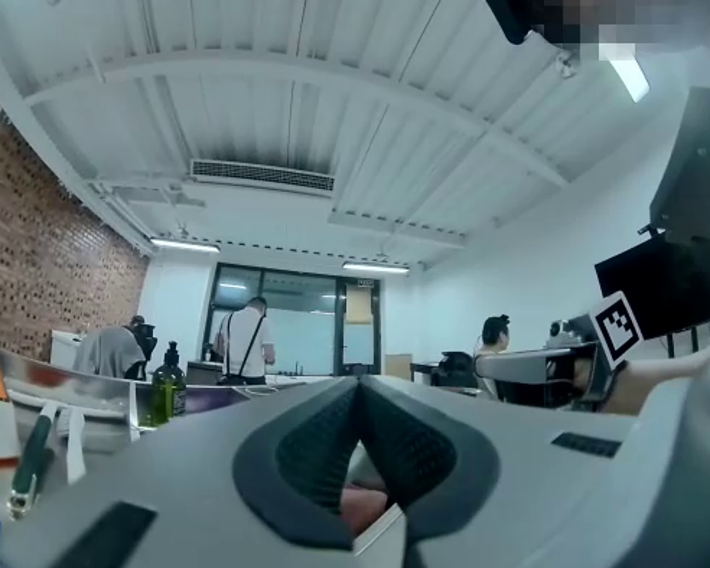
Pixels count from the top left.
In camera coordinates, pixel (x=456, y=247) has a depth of 14 feet.
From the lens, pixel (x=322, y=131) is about 7 feet away.
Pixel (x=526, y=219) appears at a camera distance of 10 feet.
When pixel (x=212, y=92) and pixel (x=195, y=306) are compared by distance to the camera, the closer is pixel (x=212, y=92).
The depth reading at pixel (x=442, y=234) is 14 feet.
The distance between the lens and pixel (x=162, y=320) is 13 feet.
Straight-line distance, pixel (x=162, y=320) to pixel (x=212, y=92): 16 feet.
